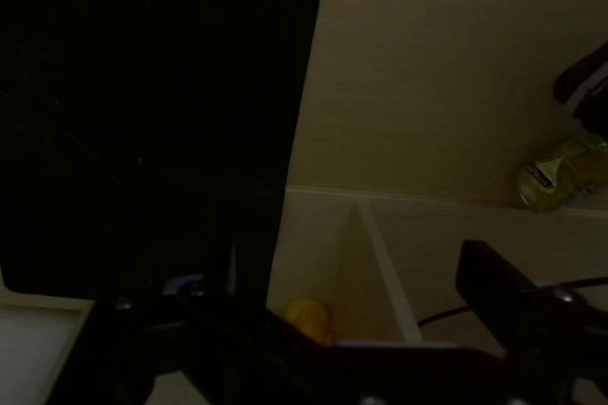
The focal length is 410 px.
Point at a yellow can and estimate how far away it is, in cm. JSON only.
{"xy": [560, 176], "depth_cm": 50.7}
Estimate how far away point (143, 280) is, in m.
0.638
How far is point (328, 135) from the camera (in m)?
0.532
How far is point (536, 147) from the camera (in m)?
0.535
